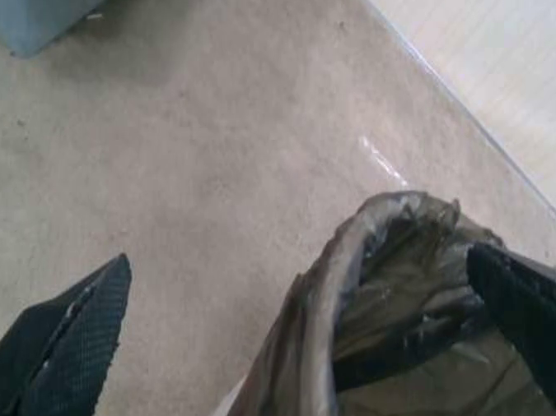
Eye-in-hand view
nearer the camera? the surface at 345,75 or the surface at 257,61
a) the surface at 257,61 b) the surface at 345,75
a)
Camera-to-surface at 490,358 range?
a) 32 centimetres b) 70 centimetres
a)
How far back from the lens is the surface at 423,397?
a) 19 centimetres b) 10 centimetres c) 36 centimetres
c)
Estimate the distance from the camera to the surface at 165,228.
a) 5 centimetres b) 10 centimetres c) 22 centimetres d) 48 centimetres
d)
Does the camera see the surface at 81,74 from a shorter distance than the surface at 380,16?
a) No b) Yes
b)
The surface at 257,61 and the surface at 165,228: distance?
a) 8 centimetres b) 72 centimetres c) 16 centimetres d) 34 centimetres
d)
